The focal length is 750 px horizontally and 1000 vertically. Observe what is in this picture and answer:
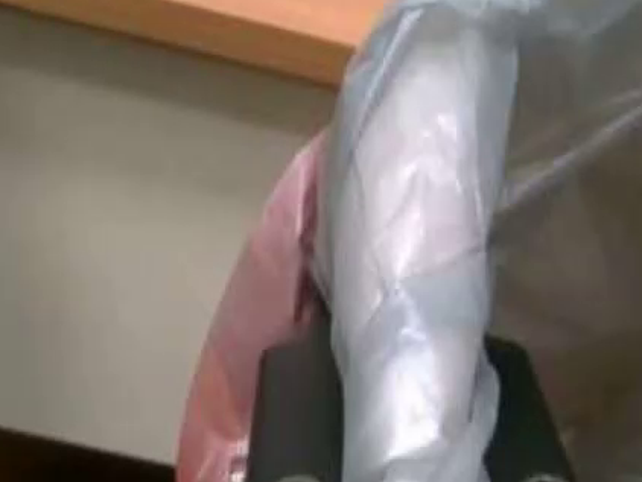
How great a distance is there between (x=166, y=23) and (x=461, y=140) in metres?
0.167

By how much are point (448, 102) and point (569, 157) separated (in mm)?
43

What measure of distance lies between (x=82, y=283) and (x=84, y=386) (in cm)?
3.8

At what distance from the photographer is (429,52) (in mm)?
124

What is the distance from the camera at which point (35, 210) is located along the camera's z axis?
0.996 feet

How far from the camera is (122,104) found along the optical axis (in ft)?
0.946

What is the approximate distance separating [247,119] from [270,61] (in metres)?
0.028

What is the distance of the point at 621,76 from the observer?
14.2 cm

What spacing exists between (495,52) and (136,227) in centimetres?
20.6

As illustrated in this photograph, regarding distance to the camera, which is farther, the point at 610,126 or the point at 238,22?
the point at 238,22

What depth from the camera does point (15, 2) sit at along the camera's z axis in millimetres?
266

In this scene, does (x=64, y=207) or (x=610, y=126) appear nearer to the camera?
(x=610, y=126)

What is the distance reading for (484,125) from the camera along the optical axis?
12.2 centimetres

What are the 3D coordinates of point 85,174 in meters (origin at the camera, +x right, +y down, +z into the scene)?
(-0.094, -0.020, 0.297)

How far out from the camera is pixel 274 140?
289 millimetres

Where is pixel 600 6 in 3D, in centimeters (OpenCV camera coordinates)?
(4.8, -3.0, 13.1)

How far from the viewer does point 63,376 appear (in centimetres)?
32.4

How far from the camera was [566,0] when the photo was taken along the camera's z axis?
12.9 centimetres

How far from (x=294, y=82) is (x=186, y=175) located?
2.06 inches

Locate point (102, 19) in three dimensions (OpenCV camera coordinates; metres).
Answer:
(-0.077, -0.058, 0.264)
